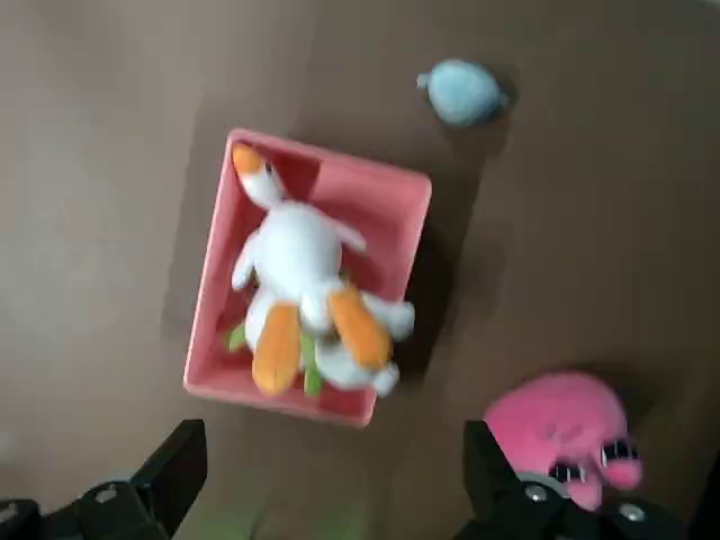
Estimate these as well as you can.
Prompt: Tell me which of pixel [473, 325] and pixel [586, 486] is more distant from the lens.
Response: Pixel [473, 325].

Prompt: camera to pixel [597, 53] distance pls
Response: 23.2 in.

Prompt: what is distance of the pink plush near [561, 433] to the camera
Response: 21.8 in.

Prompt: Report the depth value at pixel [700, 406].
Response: 27.3 in.

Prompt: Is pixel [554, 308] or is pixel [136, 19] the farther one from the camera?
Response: Pixel [554, 308].

